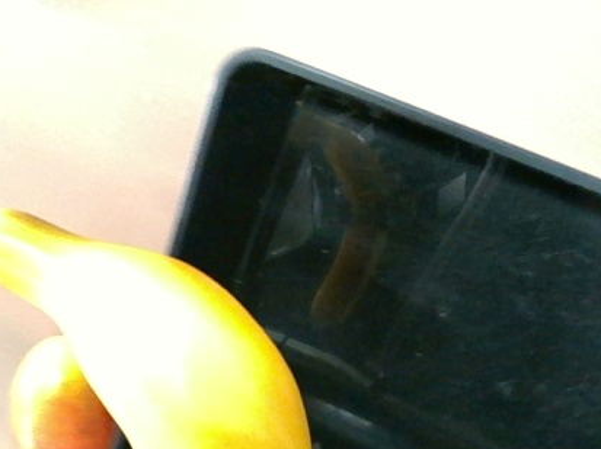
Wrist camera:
What is the true 3D distance from the banana at pixel (191, 427) to the spot at pixel (591, 233)? [centimetres] Answer: 22.0
If I'm looking through this camera, how far away is the banana at pixel (191, 427)? [centimetres] Answer: 11.1
Please estimate how far the spot at pixel (74, 317) lies from the spot at pixel (122, 292). [centimetres] Answer: 1.3
Could you estimate how far the spot at pixel (74, 317) is from the camera? [centimetres] Answer: 12.3
Is the spot at pixel (310, 225) less than 70 centimeters out from the lens? Reply YES or NO. Answer: YES
Need the closer of the spot at pixel (591, 233) and the spot at pixel (360, 443) to the camera. Answer: spot at pixel (591, 233)
